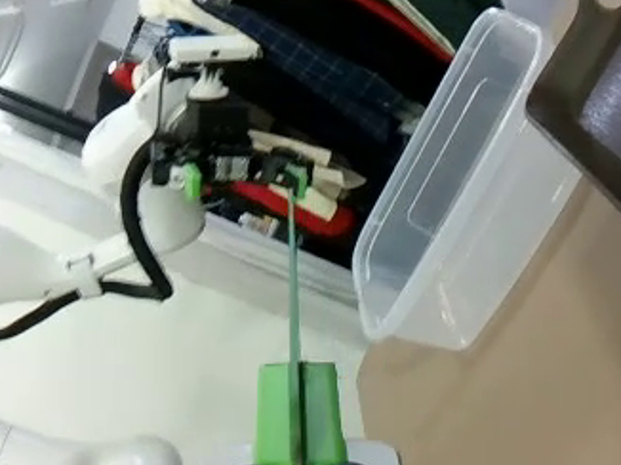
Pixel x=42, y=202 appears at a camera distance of 182.4 centimeters.
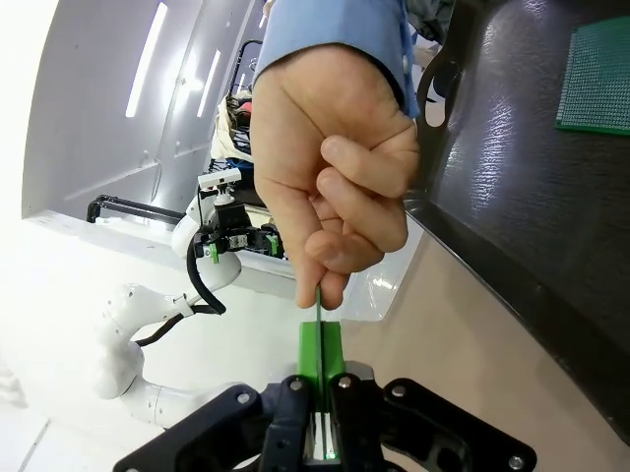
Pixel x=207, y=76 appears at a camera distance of 461.4 centimeters.
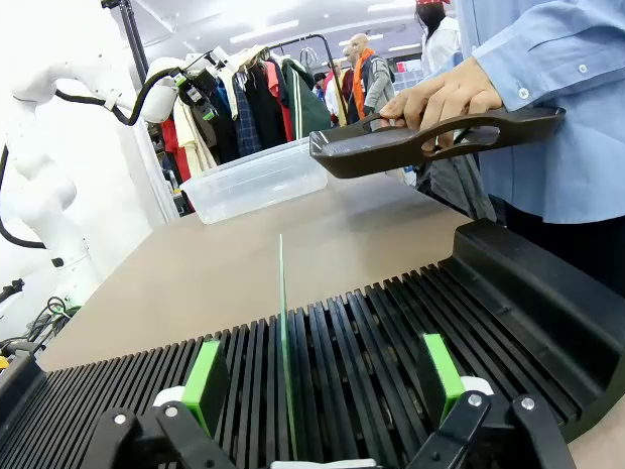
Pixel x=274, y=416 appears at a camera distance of 17.6 centimeters.
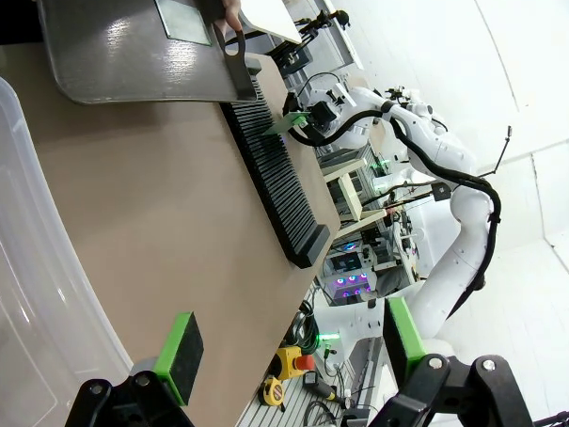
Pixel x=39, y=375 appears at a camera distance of 23.2 centimeters.
